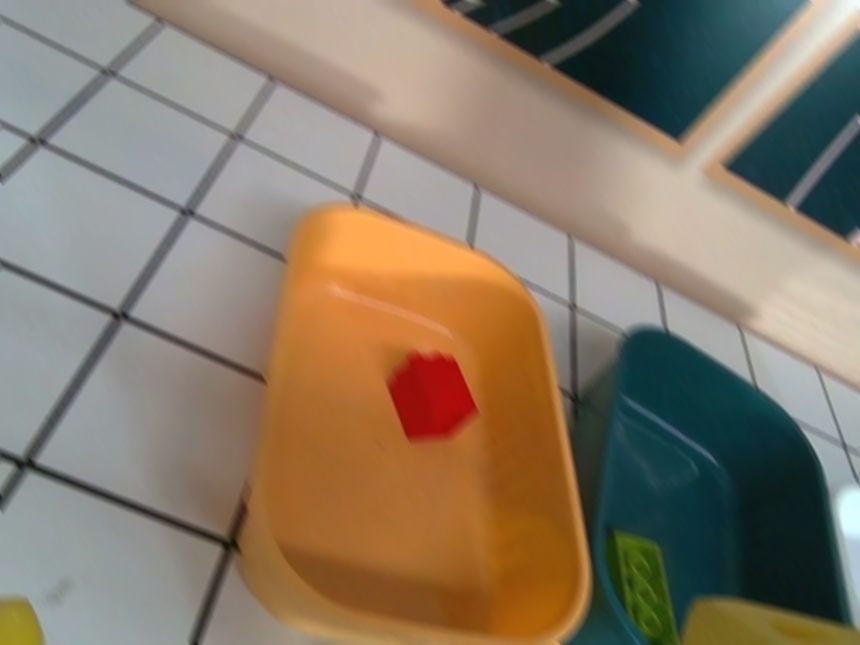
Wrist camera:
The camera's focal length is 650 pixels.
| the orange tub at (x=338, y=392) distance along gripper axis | 27.1 cm. |
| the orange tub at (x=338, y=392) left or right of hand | Left. |
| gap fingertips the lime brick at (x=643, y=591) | 33.2 cm. |
